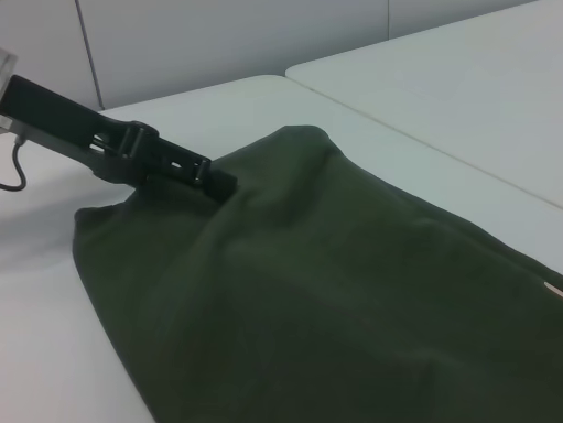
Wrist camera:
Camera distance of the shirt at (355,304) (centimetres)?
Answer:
37.6 centimeters
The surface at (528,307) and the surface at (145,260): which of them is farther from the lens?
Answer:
The surface at (145,260)
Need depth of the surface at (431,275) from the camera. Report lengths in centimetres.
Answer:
39.3 centimeters
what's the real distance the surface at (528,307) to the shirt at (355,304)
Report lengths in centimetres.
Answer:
9.3 centimeters
